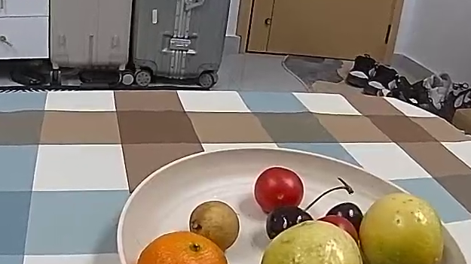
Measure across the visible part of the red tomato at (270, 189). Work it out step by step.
Real size ≈ 3.5 cm
Endpoints: (254, 193), (301, 182)
Size in the image = √((301 - 254)² + (193 - 182)²) = 48 px
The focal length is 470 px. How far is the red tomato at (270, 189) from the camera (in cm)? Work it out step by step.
Depth = focal length · real size / size in the image = 470 · 3.5 / 48 = 34.3 cm
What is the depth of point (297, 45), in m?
2.647
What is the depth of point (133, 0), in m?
1.736
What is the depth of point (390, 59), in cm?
280.9
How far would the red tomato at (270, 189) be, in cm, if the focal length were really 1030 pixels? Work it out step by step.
Depth = focal length · real size / size in the image = 1030 · 3.5 / 48 = 75.1 cm
